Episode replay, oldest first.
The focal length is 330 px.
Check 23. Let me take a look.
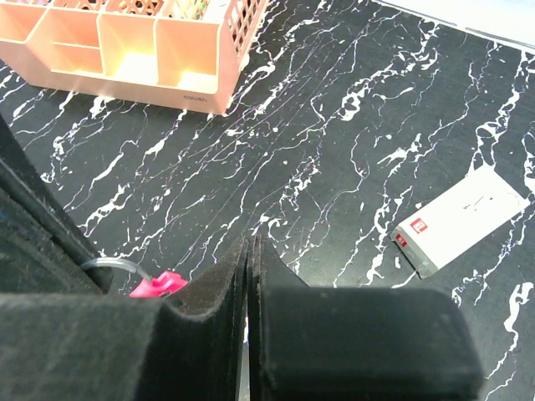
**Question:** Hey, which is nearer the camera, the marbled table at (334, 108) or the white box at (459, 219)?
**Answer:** the white box

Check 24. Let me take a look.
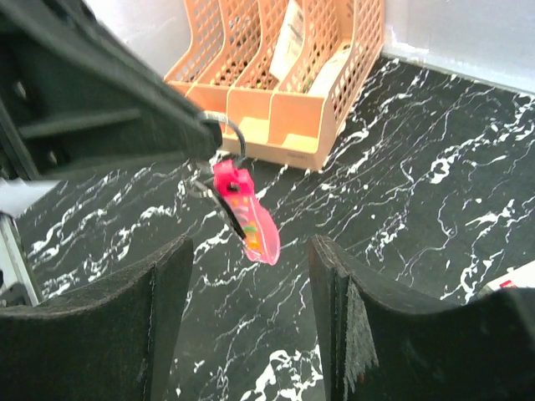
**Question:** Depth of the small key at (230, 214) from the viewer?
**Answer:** 0.18m

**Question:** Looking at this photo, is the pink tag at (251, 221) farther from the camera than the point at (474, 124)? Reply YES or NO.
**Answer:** NO

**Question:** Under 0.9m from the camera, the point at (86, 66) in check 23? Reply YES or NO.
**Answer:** YES

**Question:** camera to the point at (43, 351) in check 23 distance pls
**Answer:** 0.03m

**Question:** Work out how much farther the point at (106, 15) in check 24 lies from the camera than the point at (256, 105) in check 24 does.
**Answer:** 0.08m

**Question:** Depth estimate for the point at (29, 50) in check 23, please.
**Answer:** 0.41m

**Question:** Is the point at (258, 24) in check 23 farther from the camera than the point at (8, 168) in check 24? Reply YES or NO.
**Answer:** YES

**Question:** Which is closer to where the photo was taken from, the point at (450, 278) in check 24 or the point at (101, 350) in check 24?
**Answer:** the point at (101, 350) in check 24

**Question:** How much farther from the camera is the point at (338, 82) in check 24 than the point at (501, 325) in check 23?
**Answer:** 0.17m

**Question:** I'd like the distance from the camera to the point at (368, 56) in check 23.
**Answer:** 0.44m

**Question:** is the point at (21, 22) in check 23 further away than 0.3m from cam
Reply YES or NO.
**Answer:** YES

